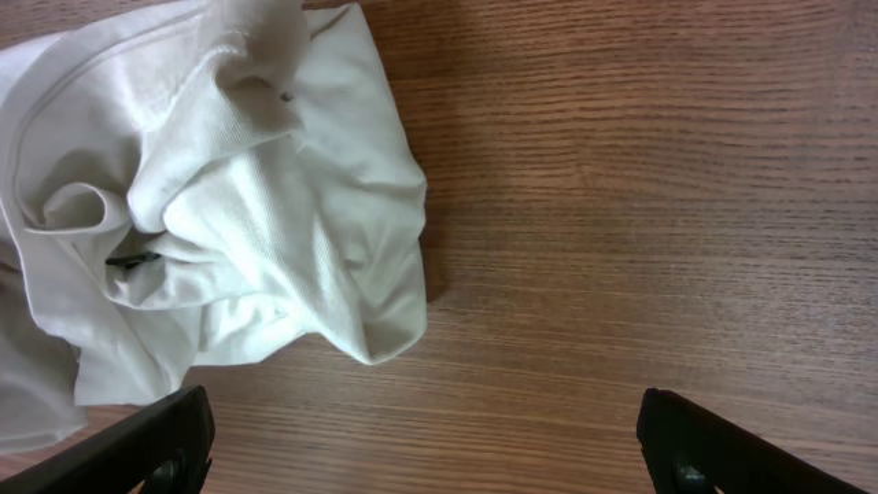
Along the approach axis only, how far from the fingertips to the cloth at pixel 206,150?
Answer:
6.4 cm
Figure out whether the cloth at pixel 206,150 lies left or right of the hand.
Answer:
left
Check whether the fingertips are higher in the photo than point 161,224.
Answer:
no
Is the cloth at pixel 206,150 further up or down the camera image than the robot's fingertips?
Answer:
up
